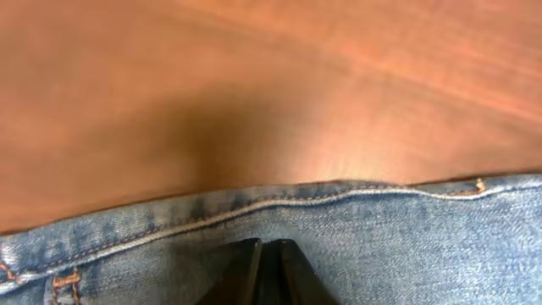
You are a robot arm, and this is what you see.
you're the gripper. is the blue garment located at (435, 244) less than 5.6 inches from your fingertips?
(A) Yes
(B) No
(A)

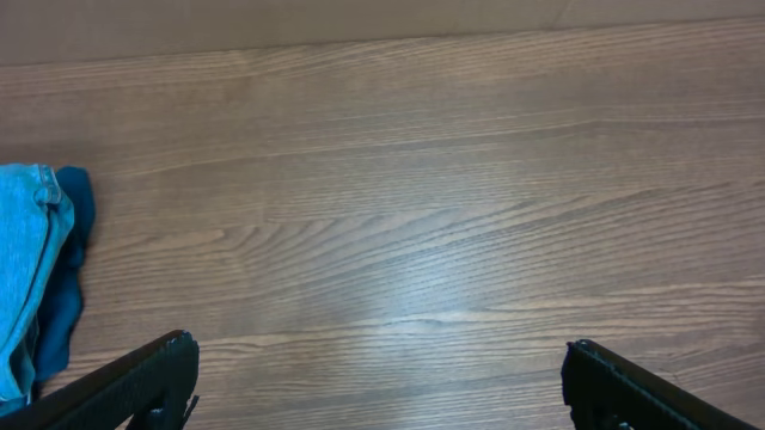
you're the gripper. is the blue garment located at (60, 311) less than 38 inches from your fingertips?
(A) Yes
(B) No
(A)

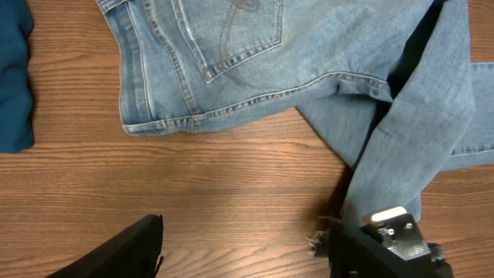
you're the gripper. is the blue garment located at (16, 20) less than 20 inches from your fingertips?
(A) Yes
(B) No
(A)

